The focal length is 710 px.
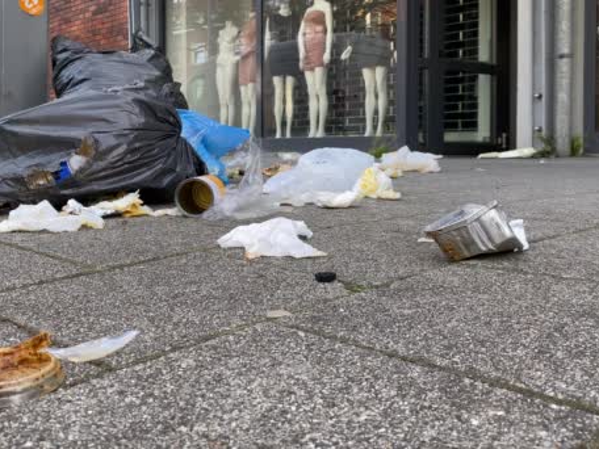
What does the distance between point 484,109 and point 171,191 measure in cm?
608

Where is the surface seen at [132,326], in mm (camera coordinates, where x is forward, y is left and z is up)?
(1574, 370, -225)

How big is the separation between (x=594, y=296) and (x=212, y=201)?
2005 mm

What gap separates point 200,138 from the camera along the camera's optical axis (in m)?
4.05

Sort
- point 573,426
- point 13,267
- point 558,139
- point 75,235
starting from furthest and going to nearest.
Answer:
point 558,139, point 75,235, point 13,267, point 573,426

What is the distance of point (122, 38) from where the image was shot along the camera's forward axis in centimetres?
1041

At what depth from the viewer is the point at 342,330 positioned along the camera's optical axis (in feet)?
5.02

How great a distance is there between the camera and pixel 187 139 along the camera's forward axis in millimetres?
3939

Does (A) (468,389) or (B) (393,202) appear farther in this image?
(B) (393,202)

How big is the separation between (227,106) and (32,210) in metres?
7.05

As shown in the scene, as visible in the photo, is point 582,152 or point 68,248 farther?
point 582,152

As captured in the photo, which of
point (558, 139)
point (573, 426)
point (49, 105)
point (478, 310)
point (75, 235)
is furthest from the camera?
point (558, 139)

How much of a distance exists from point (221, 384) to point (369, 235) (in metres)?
1.63

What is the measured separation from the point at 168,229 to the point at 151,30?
8.22 metres

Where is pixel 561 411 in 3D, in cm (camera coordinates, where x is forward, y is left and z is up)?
(110, -40, -29)

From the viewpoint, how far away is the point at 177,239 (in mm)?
2722

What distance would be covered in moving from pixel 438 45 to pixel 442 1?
1.74ft

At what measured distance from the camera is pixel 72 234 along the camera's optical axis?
288cm

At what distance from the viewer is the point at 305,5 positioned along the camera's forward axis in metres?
8.82

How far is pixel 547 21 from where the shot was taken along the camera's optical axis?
7639 mm

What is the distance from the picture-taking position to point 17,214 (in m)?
2.97

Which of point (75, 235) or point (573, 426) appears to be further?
point (75, 235)

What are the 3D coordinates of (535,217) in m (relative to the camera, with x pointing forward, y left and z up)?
(3.22, -1.06, 0.03)
